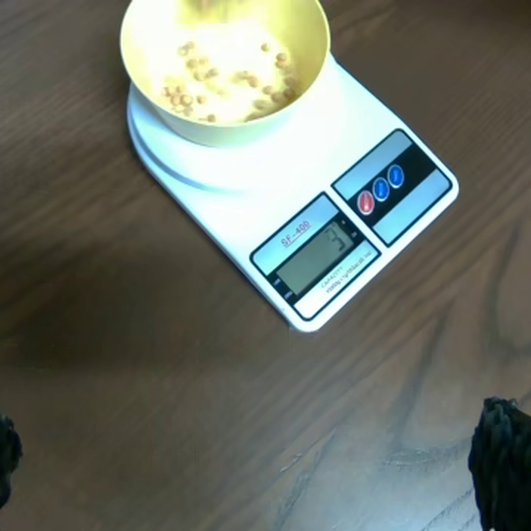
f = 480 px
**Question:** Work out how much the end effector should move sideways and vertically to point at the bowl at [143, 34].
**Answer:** You'd go 6.2 cm to the left and 7.1 cm up.

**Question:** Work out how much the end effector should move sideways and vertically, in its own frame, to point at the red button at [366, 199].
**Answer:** The sideways and vertical offset from the gripper's axis to the red button at [366, 199] is 7.8 cm to the right and 2.7 cm down.

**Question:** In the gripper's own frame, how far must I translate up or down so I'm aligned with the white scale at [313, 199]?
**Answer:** For the arm to point straight at the white scale at [313, 199], its up/down shift in the gripper's own frame is 2.6 cm down.

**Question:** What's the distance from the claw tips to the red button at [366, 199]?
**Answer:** Something like 24.5 cm.

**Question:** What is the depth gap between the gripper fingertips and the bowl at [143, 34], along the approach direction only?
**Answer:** 24.6 cm in the pointing direction.

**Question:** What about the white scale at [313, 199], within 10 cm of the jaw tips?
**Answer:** no

